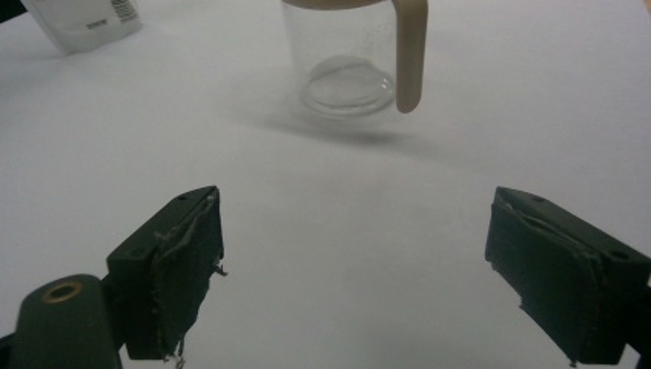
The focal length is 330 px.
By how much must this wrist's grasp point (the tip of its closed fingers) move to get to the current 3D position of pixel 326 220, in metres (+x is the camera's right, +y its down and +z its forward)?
(-0.008, 0.011, 0.070)

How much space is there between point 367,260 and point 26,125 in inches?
11.62

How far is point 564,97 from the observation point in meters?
0.236

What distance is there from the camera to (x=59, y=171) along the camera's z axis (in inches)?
8.96

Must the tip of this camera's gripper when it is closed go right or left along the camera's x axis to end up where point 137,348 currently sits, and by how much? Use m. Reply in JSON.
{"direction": "left", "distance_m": 0.047}

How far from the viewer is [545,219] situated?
0.245ft

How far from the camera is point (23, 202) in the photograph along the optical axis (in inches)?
8.32

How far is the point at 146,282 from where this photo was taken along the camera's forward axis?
64 mm

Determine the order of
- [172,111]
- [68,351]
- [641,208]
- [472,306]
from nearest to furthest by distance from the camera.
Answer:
[68,351]
[472,306]
[641,208]
[172,111]

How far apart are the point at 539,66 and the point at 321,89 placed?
0.577ft

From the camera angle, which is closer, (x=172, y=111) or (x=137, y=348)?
(x=137, y=348)

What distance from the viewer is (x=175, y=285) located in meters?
0.071

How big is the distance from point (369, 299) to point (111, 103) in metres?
0.267

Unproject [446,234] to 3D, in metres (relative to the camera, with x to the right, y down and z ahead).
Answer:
(0.063, 0.025, 0.172)

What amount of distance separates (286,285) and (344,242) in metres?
0.037

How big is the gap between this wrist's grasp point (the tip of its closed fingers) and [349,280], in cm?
6.0

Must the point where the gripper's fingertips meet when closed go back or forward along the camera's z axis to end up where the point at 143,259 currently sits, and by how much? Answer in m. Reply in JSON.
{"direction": "back", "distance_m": 0.050}

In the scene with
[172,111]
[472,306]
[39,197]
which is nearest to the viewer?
[472,306]

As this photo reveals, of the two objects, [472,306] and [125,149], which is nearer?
[472,306]

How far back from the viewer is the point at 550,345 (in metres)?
0.134

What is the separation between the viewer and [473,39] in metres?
0.301

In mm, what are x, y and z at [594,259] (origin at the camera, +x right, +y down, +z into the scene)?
(51, 14, 62)

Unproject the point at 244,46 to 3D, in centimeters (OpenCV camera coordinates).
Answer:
(-7.8, -13.7, 32.8)

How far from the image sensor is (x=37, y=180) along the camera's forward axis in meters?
0.224

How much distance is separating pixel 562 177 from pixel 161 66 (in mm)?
334

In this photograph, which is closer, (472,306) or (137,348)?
(137,348)

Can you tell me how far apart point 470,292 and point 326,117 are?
150mm
